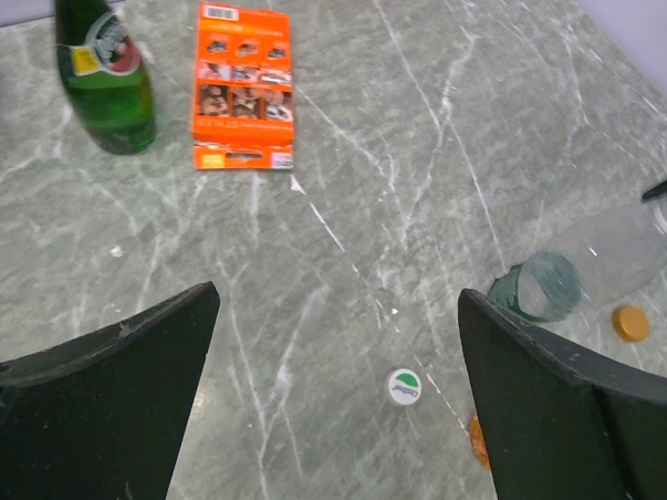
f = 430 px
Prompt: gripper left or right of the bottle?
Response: Right

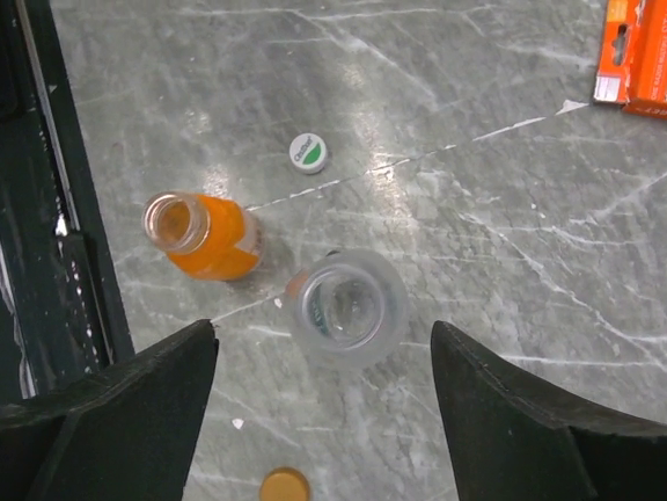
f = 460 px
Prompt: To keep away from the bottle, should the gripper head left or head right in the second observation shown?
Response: Right

